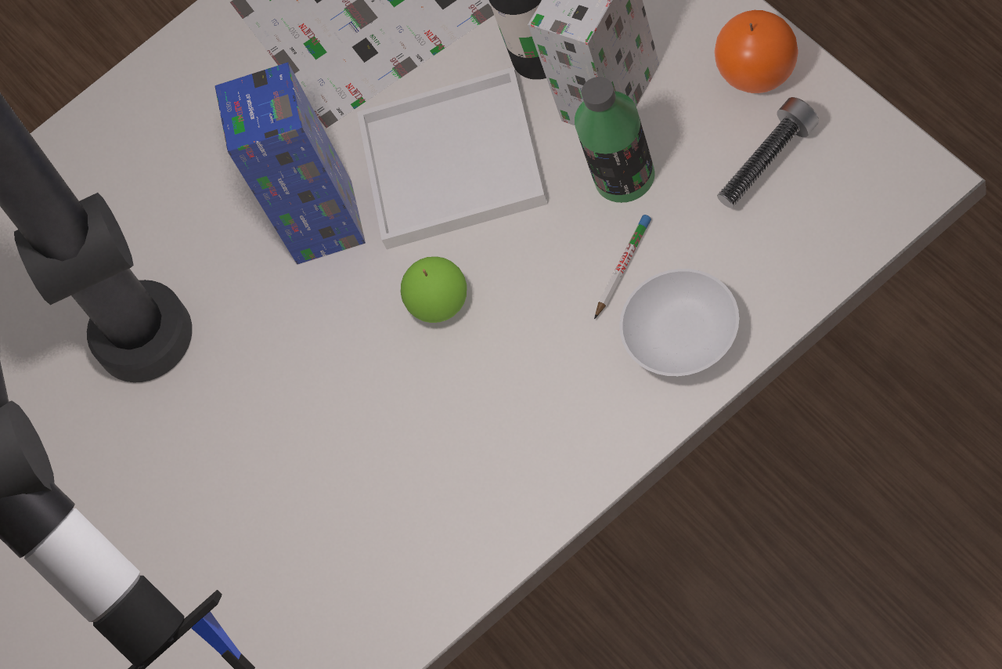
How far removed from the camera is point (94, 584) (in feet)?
5.52

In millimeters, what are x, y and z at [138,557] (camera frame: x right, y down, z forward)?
(-345, 212, 2067)

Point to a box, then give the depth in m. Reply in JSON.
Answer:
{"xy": [593, 48], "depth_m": 2.029}

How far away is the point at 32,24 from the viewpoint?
3339mm

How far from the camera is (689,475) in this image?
9.094 feet

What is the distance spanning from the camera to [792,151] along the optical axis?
83.23 inches

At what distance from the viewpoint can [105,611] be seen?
1.69m

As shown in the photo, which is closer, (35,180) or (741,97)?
(35,180)

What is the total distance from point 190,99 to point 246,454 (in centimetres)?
42.6

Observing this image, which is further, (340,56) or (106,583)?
(340,56)

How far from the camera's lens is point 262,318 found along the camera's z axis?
7.077 feet

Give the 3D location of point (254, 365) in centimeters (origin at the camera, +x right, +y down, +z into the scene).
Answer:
(-24.3, 3.0, 213.5)

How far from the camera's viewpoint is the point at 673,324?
2.05 meters

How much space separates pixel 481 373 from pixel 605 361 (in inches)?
4.72

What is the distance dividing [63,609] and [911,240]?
2.865 feet

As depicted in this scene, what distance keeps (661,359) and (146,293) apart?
19.87 inches

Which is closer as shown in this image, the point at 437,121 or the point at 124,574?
the point at 124,574

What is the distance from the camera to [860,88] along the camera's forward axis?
213.0 cm
